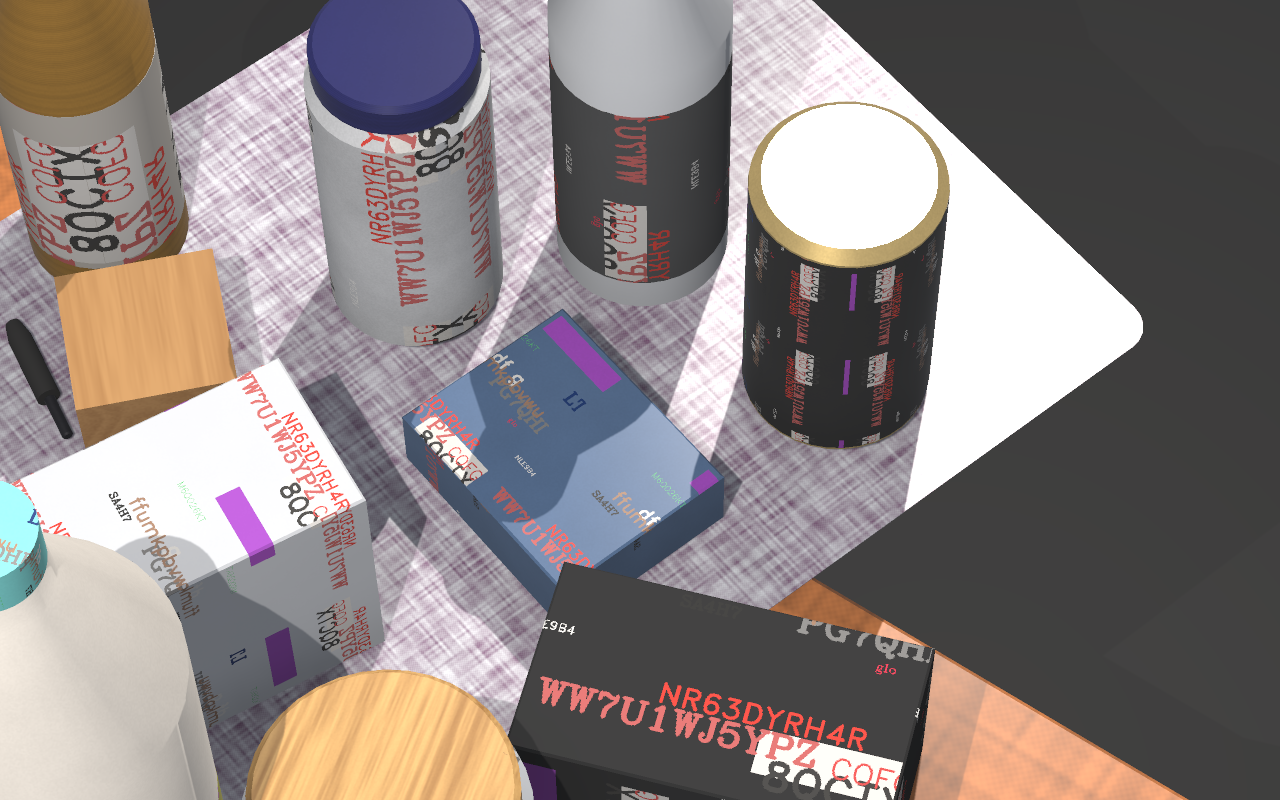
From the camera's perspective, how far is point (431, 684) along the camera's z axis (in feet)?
3.722

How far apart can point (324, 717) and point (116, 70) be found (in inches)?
9.83

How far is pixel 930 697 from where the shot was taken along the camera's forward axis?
125.9 centimetres

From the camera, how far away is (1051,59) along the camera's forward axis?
7.363 feet

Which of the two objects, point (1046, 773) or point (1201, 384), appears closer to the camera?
point (1046, 773)

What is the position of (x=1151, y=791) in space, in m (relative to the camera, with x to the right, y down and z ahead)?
(0.169, 0.129, 1.240)

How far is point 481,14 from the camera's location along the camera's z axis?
55.58 inches

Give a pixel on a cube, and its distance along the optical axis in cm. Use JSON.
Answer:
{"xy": [142, 339], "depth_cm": 127.1}

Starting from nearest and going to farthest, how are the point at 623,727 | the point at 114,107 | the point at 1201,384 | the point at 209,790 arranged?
the point at 209,790, the point at 623,727, the point at 114,107, the point at 1201,384

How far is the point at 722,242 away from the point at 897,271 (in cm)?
13.7

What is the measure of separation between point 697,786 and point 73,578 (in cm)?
26.5

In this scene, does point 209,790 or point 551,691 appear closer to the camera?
point 209,790

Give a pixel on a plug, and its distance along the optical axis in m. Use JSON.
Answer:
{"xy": [36, 373], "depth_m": 1.319}

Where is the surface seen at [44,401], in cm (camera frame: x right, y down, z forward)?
(-20.9, 0.1, 131.9)

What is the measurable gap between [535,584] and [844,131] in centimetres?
18.6

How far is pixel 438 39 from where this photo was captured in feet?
4.025

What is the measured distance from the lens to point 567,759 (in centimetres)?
116.6

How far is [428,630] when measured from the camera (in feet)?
4.177

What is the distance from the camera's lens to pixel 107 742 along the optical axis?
978 mm
